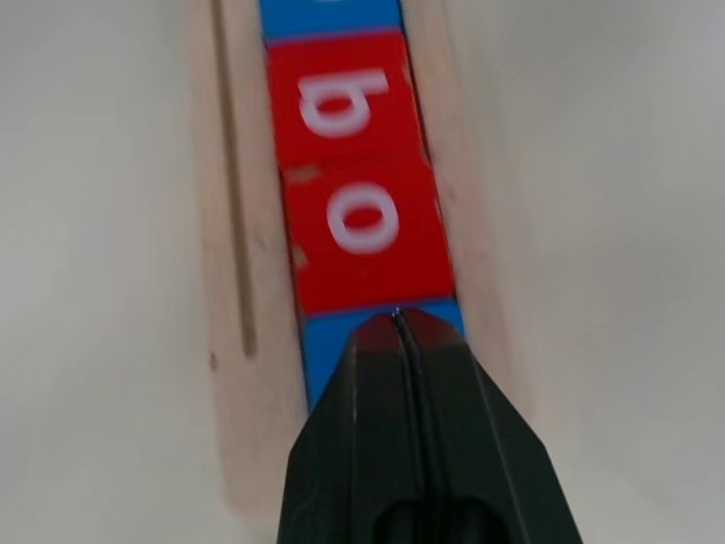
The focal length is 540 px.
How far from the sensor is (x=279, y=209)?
11.7cm

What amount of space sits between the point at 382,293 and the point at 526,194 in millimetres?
54

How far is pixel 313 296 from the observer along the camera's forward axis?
4.17 inches

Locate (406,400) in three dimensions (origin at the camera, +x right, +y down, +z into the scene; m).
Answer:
(0.005, 0.016, 0.066)

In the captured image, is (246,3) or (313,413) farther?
(246,3)

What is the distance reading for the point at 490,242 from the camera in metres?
0.128

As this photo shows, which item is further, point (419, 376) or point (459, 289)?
point (459, 289)

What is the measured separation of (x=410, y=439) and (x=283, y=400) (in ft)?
0.158

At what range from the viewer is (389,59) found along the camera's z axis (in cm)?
11.8

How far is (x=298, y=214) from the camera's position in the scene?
0.111 meters

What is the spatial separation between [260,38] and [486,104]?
6.0 centimetres

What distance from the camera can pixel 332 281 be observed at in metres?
0.107

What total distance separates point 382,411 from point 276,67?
84 mm

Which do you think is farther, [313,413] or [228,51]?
[228,51]

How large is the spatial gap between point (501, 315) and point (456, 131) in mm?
45

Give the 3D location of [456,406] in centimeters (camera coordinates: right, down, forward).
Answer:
(1.1, 1.6, 6.5)

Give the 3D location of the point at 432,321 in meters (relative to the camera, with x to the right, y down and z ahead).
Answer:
(0.011, 0.008, 0.086)

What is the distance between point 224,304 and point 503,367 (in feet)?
0.207

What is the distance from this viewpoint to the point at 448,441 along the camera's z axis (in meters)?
0.060

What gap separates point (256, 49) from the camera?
0.410 ft

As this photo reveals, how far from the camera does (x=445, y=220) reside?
123 mm
